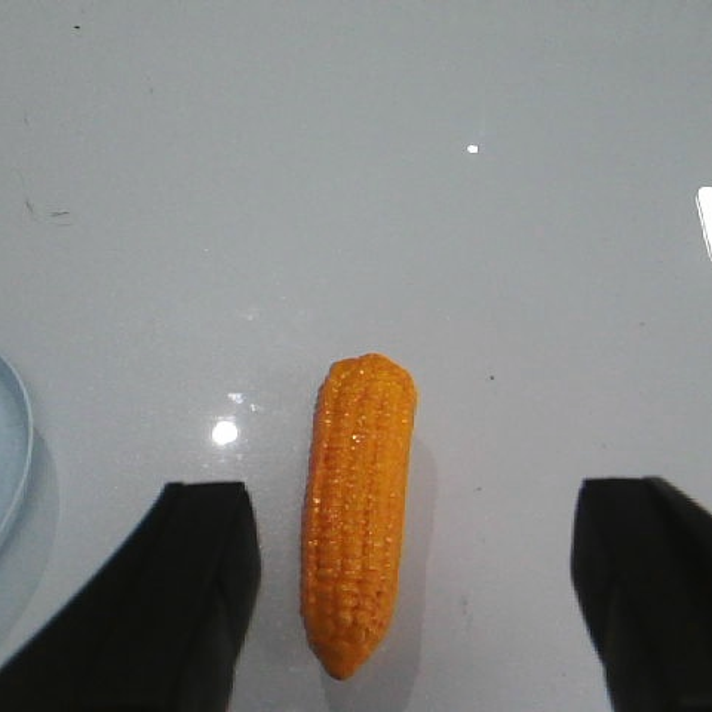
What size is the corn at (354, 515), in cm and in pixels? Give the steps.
Real size ≈ 13.4 cm
Endpoints: (338, 678), (370, 355)
Size in pixels = √((370 − 338)² + (678 − 355)²) = 325 px
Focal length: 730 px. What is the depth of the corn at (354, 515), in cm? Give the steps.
Depth = focal length × real size / size in pixels = 730 × 13.4 / 325 = 30.1 cm
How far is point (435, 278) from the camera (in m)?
0.42
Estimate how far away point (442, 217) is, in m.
0.45
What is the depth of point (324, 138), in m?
0.50
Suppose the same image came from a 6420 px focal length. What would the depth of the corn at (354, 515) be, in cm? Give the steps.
Depth = focal length × real size / size in pixels = 6420 × 13.4 / 325 = 264.7 cm
